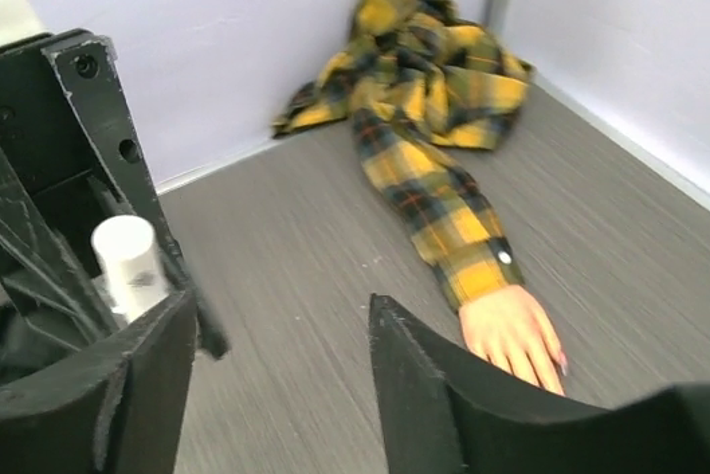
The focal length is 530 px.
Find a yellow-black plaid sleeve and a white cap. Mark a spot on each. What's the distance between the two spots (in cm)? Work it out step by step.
Yellow-black plaid sleeve: pixel (438, 212), depth ≈ 58.3 cm
White cap: pixel (128, 265), depth ≈ 14.9 cm
Difference in the image plane ≈ 21.4 cm
Depth difference = 58.3 - 14.9 = 43.4 cm
Straight-line distance = √(difference in the image plane² + depth difference²) = √(21.4² + 43.4²) = 48.4 cm
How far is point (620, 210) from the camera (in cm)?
61.6
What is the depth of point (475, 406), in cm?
7.0
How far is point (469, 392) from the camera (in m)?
0.076
